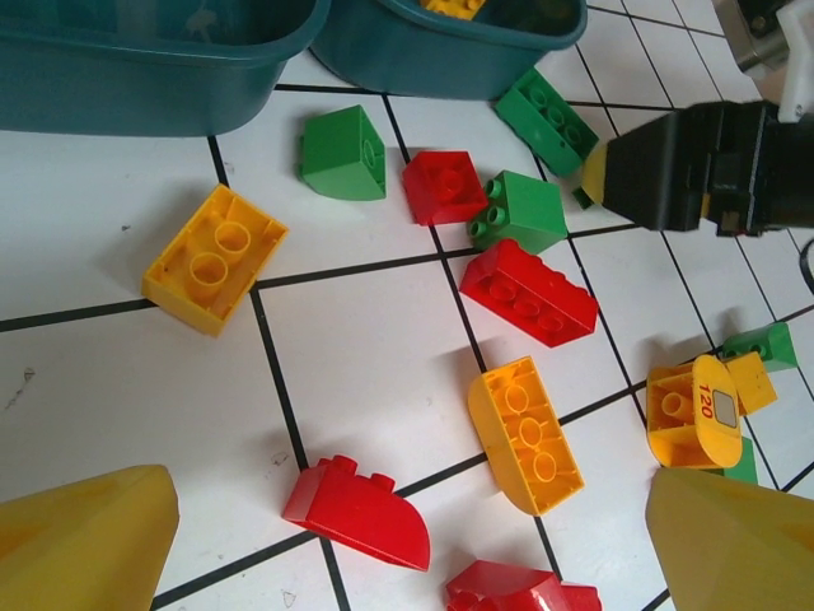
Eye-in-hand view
Question: closer to the fingertips — the yellow lego at (210, 266) or the red lego at (354, 509)?
Answer: red lego

Question: In the photo, does the green block at (344, 149) lie right or left of the yellow lego at (210, 266)?
Answer: right

Question: Down or up in the picture: which way must the yellow lego at (210, 266) go to end up at the green block at (344, 149)?
Answer: up

